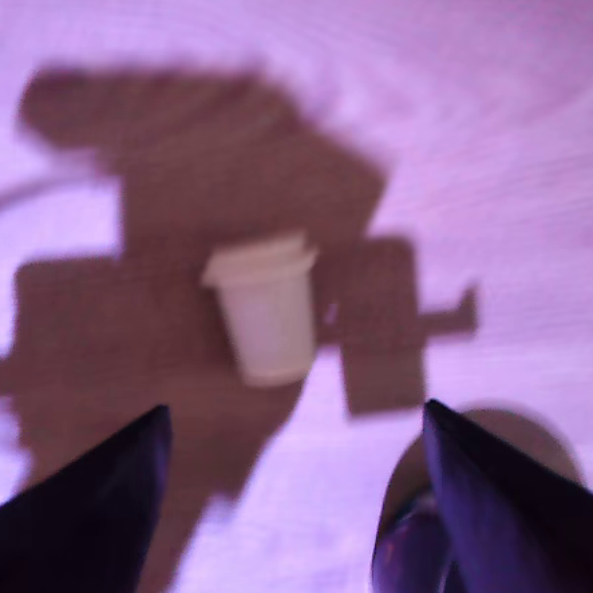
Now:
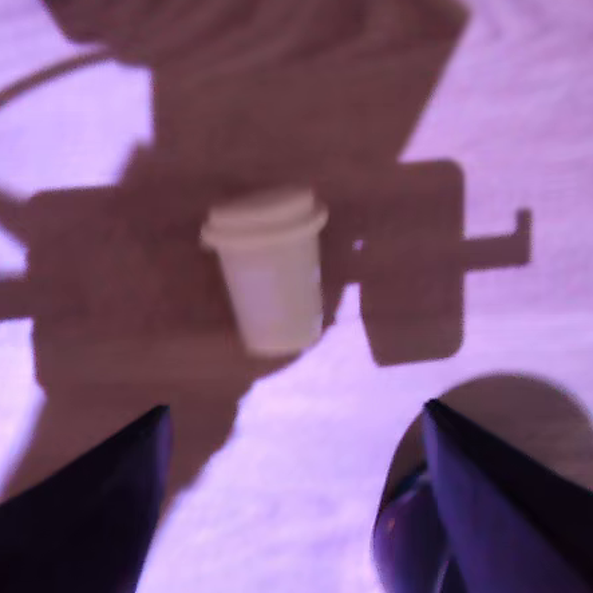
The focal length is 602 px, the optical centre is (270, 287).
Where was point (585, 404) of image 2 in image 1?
[562, 432]
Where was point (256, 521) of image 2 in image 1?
[258, 555]
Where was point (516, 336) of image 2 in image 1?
[491, 368]
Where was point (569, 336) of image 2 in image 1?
[540, 367]
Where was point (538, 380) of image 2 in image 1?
[516, 409]
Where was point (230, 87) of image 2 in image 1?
[226, 151]
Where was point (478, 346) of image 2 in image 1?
[458, 377]
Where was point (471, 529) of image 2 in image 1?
on the gripper
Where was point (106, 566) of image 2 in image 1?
on the gripper
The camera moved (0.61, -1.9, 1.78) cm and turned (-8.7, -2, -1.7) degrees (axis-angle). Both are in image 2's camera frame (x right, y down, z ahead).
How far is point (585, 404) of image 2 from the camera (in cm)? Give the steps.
Same point in image 1: (562, 432)
Lens distortion: small
Without the rotation = (562, 432) rotated by (8.7, 2, 1.7) degrees = (577, 348)
Shift in y = 348 − 404 = -56 px
Pixels from centre = 348 − 287 = 61 px
Depth = (focal length × move down − pixels from centre × move ahead) ÷ shift = (602 × (-1.9) − 61 × 1.78) ÷ (-56) = (-1143.8 − 108.58) ÷ (-56) = -1252.38 ÷ (-56) = 22.4 cm
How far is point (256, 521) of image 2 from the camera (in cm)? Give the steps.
Same point in image 1: (258, 555)
Lens distortion: small
Without the rotation = (258, 555) rotated by (8.7, 2, 1.7) degrees = (273, 451)
Shift in y = 451 − 521 = -70 px
Pixels from centre = 451 − 287 = 164 px
Depth = (focal length × move down − pixels from centre × move ahead) ÷ shift = (602 × (-1.9) − 164 × 1.78) ÷ (-70) = (-1143.8 − 291.92) ÷ (-70) = -1435.72 ÷ (-70) = 20.5 cm
